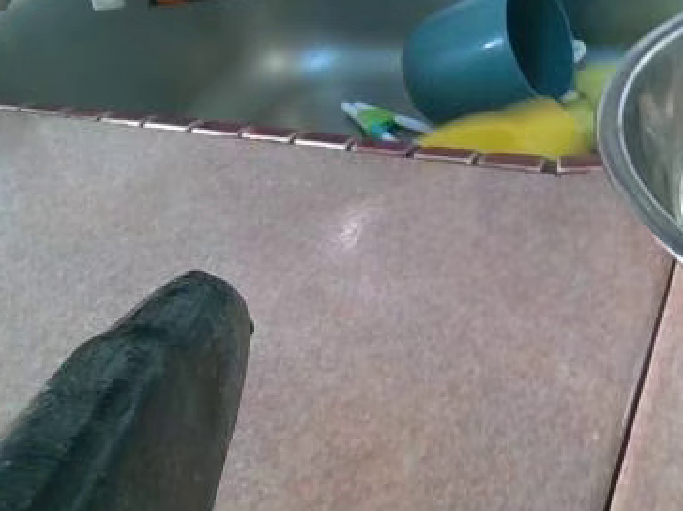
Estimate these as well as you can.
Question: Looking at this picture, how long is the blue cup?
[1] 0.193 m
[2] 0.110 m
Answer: 2

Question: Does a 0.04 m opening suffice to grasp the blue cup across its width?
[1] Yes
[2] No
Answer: 2

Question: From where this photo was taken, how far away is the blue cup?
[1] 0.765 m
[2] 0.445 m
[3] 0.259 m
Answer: 2

